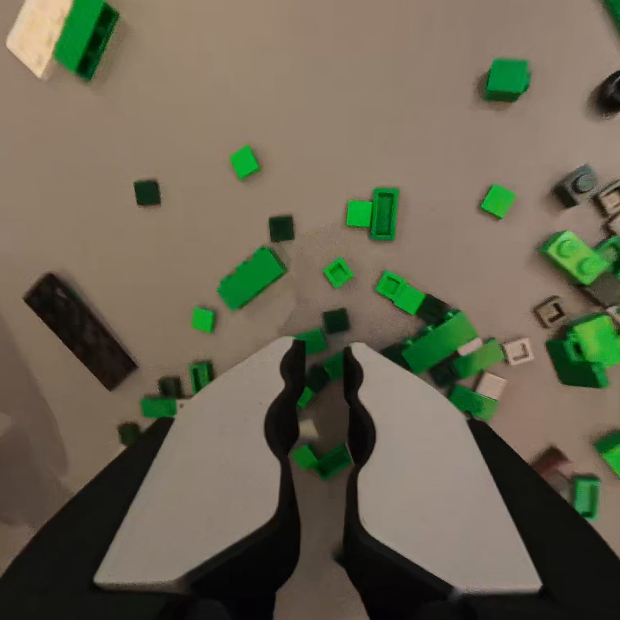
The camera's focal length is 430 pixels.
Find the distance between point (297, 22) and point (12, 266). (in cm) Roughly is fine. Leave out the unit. 14
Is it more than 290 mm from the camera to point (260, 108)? No
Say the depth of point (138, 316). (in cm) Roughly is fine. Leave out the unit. 17
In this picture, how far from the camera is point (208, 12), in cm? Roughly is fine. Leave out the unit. 16
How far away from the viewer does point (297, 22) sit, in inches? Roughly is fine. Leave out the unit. 6
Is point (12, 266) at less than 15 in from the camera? Yes
